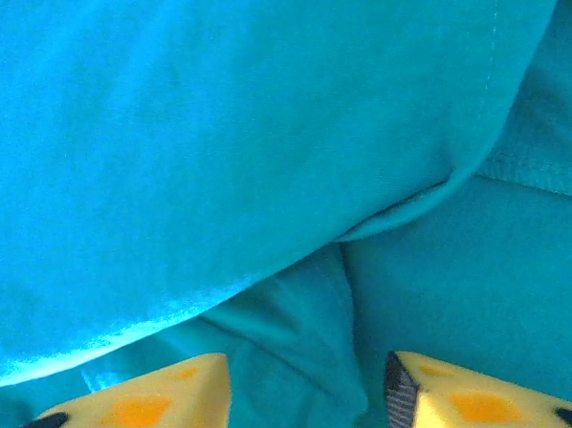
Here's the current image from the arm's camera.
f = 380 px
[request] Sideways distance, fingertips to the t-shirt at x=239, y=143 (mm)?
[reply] 17 left
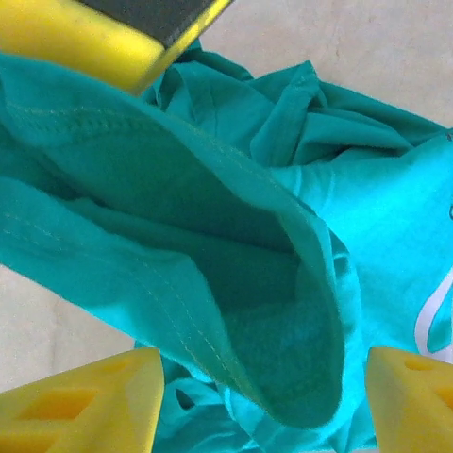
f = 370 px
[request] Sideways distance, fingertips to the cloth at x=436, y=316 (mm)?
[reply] 101 right
